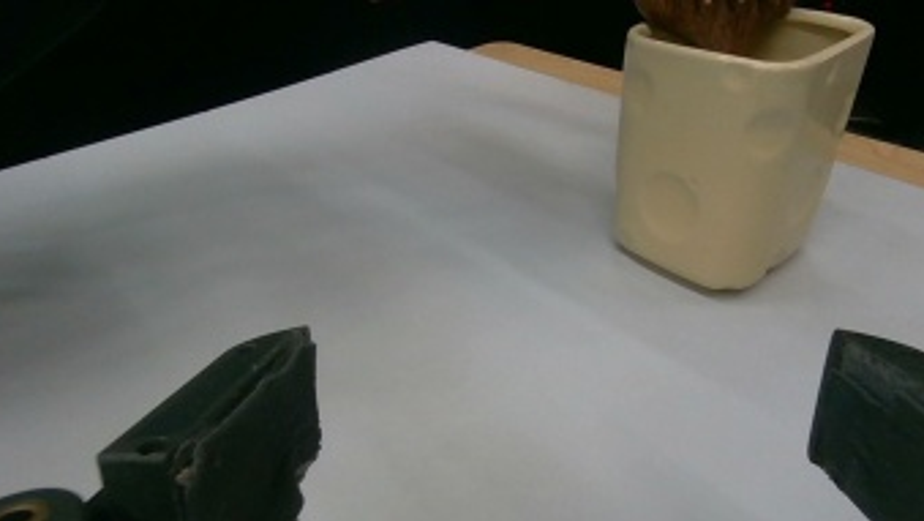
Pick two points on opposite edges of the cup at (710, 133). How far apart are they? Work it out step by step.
Physical size ≈ 9.6 cm
Endpoints: (621, 109), (828, 166)
Apparent size = √((828 − 621)² + (166 − 109)²) = 215 px
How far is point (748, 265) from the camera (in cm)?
26.9
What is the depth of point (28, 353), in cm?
28.3
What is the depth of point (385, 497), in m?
0.212
